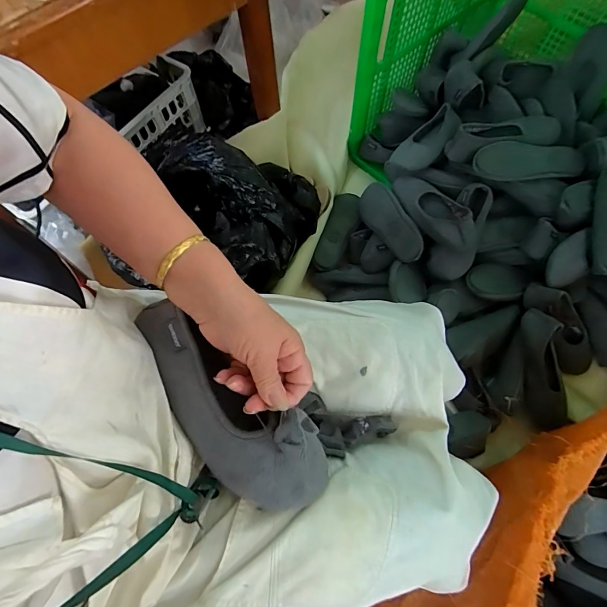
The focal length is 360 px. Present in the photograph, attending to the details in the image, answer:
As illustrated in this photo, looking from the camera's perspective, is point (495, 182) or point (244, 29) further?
point (495, 182)

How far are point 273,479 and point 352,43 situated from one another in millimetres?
1331

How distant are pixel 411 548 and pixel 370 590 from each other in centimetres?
5.3

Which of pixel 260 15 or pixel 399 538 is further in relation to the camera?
pixel 260 15

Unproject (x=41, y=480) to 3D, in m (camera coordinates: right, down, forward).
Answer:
(-0.139, 0.094, 0.192)

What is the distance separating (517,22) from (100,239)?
4.101 feet

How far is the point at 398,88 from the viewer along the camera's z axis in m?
0.932

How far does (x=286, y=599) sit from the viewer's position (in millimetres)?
318

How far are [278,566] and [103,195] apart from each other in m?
0.350

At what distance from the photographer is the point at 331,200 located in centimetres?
89.0

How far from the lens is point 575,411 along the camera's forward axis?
2.557ft

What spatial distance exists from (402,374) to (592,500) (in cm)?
39.4

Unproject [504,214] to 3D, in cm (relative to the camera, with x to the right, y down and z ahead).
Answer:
(48.7, -21.5, 87.4)

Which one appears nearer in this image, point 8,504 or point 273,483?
point 8,504

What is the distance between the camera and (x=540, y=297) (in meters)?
0.765

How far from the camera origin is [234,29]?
1.099 meters

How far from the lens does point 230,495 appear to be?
35.3 cm

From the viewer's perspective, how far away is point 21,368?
177 millimetres

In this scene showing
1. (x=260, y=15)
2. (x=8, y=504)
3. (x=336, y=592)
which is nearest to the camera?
(x=8, y=504)

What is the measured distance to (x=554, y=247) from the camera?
2.503 ft

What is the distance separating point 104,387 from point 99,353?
0.026m

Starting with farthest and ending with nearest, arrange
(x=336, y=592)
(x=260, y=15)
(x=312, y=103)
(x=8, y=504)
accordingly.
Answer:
(x=312, y=103) → (x=260, y=15) → (x=336, y=592) → (x=8, y=504)

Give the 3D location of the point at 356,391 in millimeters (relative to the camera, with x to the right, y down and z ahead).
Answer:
(58, 96, 395)
